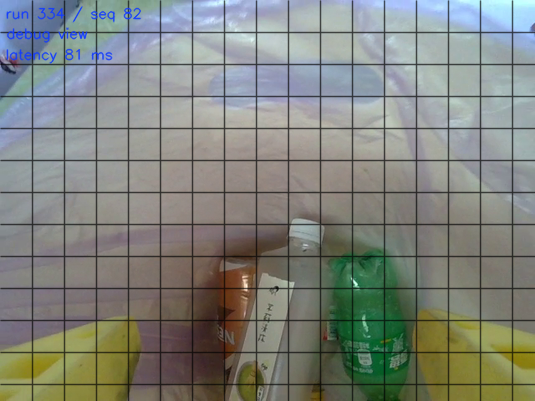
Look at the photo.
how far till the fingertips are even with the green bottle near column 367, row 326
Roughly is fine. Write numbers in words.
Fourteen centimetres.
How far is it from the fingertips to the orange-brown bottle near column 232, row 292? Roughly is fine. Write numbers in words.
Twenty-two centimetres.
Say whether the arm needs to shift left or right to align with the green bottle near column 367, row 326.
Right.
